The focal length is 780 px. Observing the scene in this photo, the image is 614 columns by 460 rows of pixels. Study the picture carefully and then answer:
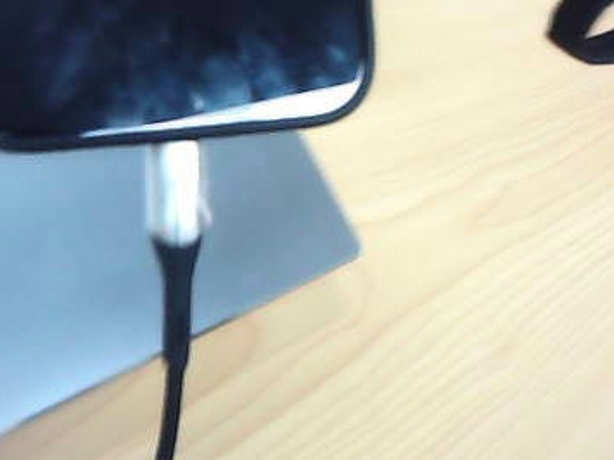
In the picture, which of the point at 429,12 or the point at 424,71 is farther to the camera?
the point at 429,12

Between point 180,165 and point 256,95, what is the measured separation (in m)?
0.018

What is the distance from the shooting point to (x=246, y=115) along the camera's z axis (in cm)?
13.7

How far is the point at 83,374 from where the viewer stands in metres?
0.208

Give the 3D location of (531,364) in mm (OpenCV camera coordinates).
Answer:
(103, 61, 365)

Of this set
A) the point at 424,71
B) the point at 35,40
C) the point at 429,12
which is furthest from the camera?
the point at 429,12

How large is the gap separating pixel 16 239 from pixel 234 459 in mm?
97

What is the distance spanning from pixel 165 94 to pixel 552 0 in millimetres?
501

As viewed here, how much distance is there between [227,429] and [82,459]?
0.049 meters

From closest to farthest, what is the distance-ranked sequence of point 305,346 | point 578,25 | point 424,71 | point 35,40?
point 35,40
point 578,25
point 305,346
point 424,71

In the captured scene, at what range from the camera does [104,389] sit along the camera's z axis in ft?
0.759

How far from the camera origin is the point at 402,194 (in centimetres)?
36.0

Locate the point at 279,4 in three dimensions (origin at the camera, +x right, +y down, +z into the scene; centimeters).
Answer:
(-0.5, -4.0, 13.9)

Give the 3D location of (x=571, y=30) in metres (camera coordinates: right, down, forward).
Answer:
(0.057, -0.043, 0.171)

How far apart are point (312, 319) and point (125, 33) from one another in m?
0.182

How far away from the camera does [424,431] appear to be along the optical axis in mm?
305

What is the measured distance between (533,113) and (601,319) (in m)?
0.131

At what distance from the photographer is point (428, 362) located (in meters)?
0.323

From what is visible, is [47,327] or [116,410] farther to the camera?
[116,410]

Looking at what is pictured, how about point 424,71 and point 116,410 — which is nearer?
point 116,410

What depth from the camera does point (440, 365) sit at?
0.325m

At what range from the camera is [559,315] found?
0.396 metres

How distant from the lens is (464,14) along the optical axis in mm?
474
